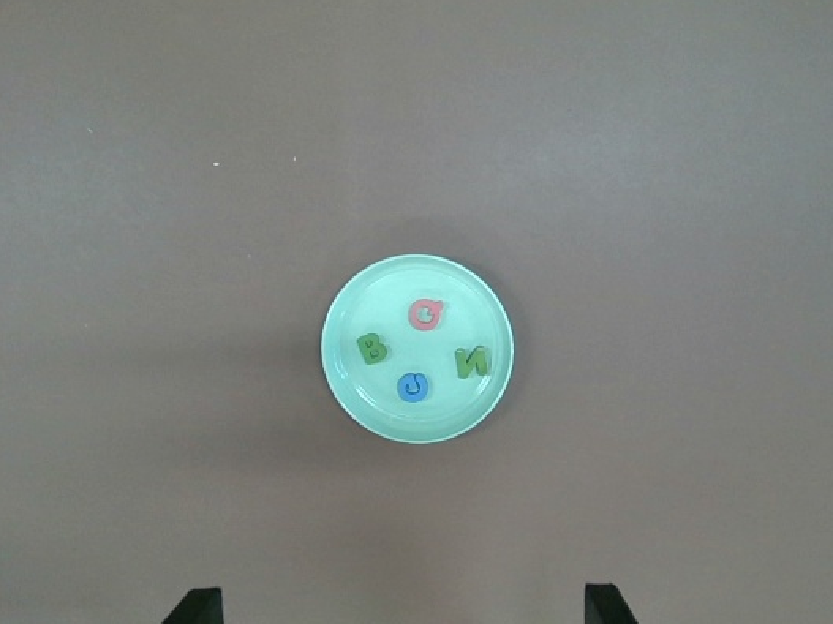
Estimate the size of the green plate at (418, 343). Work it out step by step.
Actual span ≈ 19.7 cm
Opposite edges: (350, 281), (484, 416)
Span in the image = √((484 - 350)² + (416 - 281)²) = 190 px
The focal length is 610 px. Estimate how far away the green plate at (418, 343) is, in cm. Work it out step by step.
Depth = focal length × actual span / span in the image = 610 × 19.7 / 190 = 63.2 cm
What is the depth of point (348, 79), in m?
0.599
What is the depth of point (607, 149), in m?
0.602
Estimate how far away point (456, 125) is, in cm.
60.4
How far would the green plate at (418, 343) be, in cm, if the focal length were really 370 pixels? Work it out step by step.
Depth = focal length × actual span / span in the image = 370 × 19.7 / 190 = 38.4 cm
